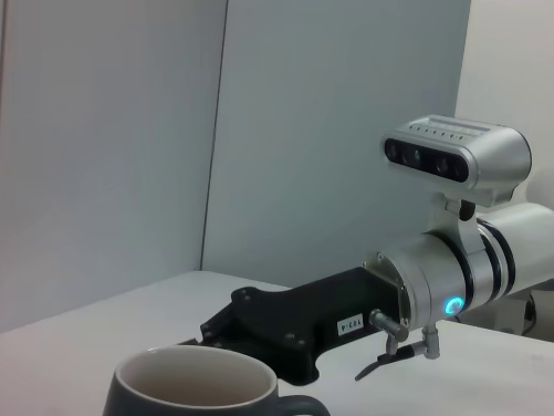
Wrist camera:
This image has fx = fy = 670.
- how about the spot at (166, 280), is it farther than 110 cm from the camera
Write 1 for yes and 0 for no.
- 0
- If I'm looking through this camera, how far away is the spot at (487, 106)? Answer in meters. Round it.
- ~2.30 m
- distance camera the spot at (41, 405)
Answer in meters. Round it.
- ~0.48 m
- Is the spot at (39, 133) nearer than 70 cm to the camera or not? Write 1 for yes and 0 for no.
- 1
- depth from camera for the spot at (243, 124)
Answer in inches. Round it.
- ~36 in
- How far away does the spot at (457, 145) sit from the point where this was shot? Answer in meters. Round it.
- ~0.42 m
